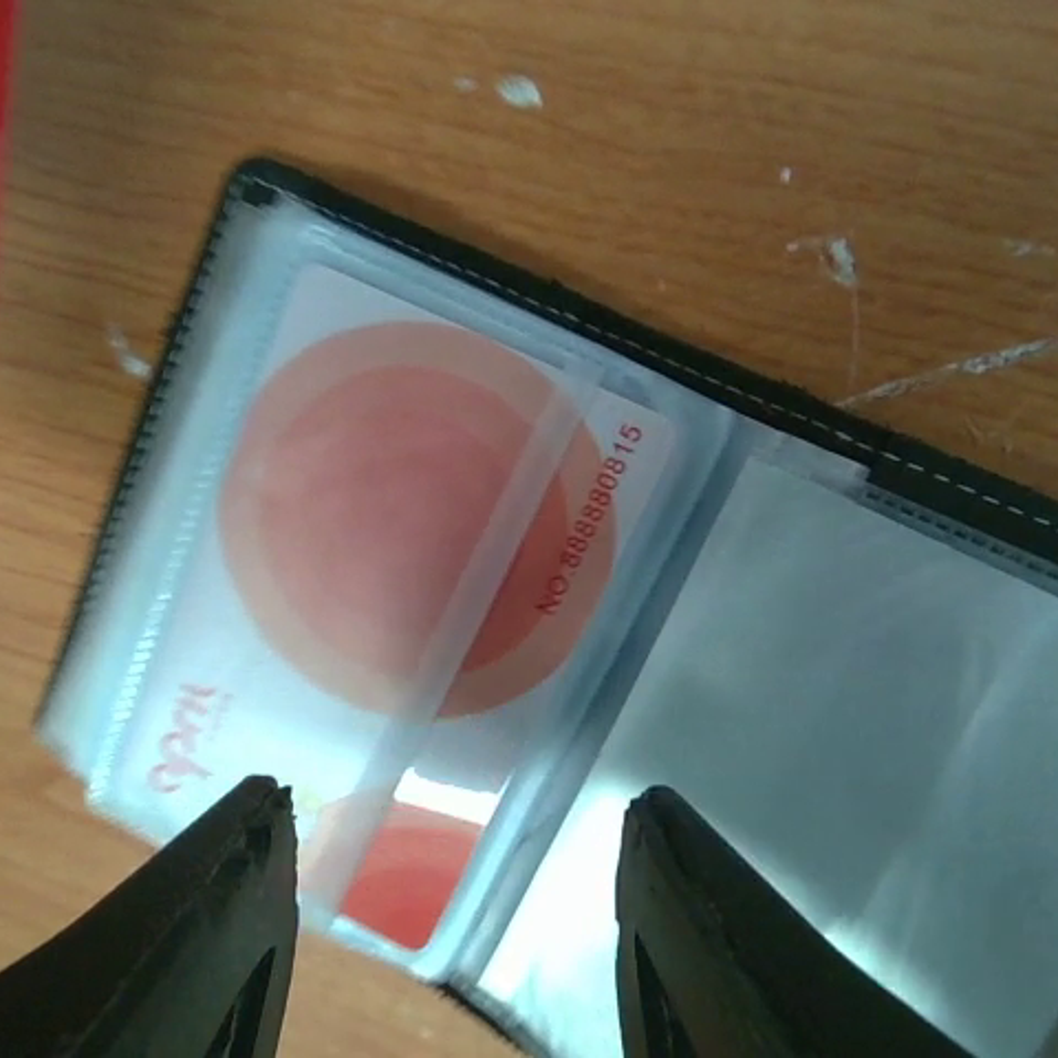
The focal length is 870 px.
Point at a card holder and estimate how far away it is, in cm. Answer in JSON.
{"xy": [466, 556], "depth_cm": 11.5}
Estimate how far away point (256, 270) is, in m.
0.117
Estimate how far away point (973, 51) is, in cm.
10.4
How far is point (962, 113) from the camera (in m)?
0.105
